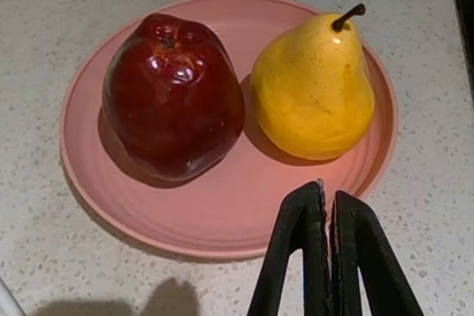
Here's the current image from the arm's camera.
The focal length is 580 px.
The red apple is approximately 6.5 cm in width.
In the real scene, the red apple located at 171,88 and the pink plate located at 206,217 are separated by 7.6 cm, point to point.
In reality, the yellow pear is 6.2 cm wide.
